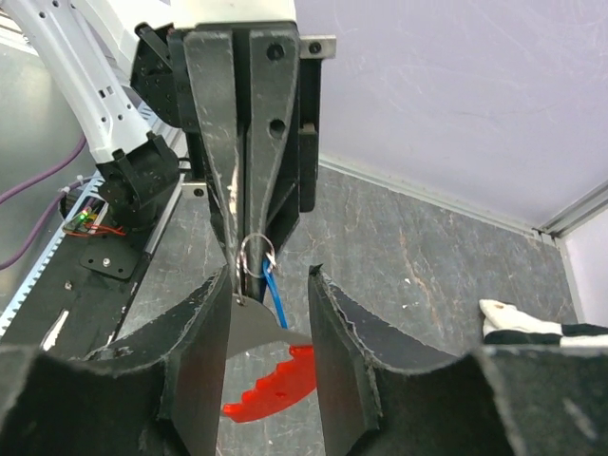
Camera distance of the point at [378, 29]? 0.630 meters
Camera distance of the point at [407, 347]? 0.079 meters
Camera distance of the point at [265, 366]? 0.520 meters
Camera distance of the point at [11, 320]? 0.450 meters
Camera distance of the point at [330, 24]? 0.635 meters
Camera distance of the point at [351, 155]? 0.836 meters
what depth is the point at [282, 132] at 0.185 meters
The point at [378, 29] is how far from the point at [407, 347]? 0.645 meters
